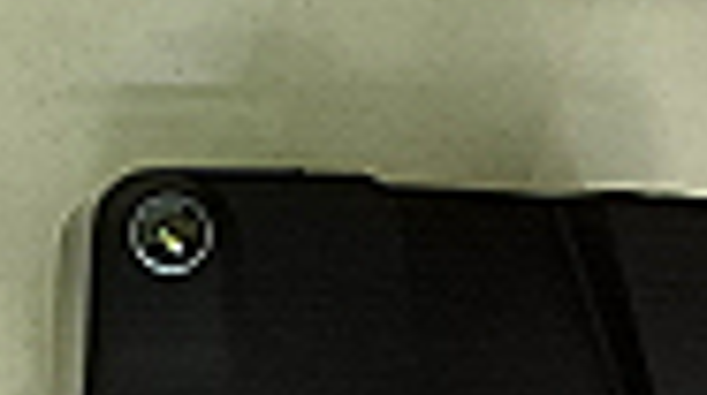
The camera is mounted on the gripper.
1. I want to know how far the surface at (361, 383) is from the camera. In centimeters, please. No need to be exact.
About 47 cm
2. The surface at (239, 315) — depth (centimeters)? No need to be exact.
About 47 cm
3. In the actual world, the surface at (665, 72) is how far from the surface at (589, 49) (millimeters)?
About 136 mm
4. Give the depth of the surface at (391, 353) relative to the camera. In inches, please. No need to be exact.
About 19 in
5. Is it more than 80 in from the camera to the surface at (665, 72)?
No
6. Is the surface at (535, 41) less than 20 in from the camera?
No
